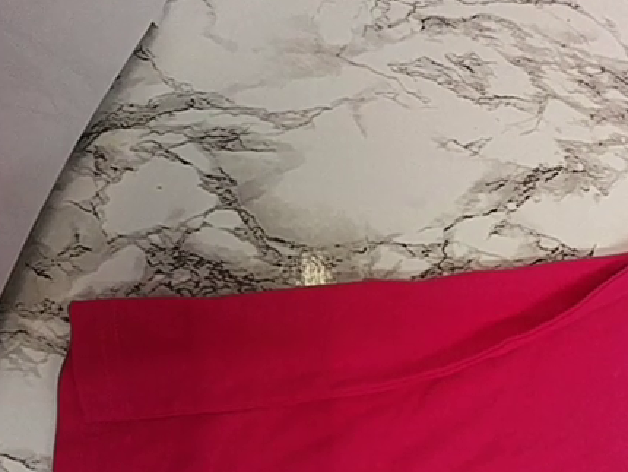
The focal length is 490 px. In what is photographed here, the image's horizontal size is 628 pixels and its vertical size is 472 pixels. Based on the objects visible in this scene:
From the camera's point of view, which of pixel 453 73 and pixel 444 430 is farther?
pixel 453 73

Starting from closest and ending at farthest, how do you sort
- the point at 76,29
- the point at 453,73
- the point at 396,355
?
the point at 76,29, the point at 396,355, the point at 453,73

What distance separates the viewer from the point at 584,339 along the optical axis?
23.7 cm

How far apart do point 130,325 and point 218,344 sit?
0.041 metres

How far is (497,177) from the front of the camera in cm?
26.7

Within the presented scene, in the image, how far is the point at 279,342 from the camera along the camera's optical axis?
0.217 meters

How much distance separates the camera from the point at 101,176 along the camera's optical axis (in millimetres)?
238

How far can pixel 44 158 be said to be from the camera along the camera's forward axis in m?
0.193

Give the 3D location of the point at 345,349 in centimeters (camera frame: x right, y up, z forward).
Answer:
(1.4, -5.2, 22.0)

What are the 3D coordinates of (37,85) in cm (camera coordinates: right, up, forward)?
(-10.6, 5.9, 16.4)

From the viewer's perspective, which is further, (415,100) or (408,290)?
(415,100)

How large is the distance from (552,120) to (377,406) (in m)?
0.212

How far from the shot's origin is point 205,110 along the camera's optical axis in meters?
0.258

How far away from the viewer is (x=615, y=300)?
0.811 feet

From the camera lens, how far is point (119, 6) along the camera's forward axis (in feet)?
0.666

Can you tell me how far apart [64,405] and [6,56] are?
149 mm

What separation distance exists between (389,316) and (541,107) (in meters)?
0.177

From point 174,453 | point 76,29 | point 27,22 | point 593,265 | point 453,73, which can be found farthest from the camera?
point 453,73

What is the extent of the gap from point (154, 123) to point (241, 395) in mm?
148

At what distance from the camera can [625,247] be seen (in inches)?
10.40

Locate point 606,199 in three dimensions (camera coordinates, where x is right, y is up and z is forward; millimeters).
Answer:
(185, 25, 274)

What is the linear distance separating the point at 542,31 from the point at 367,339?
0.265 metres

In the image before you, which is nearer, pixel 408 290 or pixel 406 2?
pixel 408 290
